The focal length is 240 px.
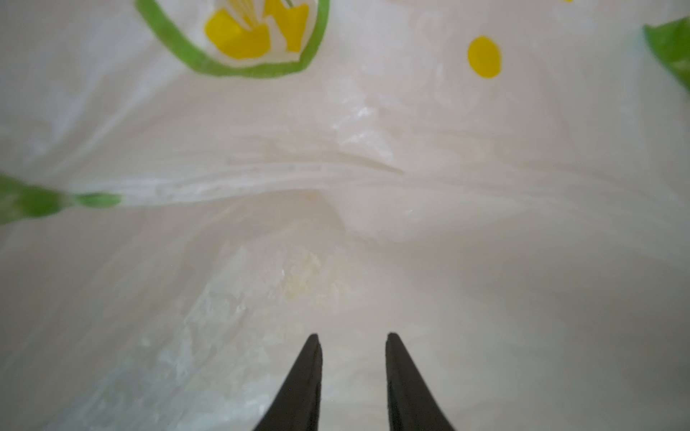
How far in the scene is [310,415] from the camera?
0.074 metres

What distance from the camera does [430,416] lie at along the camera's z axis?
0.058m

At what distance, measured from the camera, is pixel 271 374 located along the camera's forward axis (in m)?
0.203

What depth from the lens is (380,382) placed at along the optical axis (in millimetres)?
176

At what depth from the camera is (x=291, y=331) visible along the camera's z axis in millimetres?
209

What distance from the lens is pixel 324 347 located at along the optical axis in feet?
0.646

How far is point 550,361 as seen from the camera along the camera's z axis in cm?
14.6
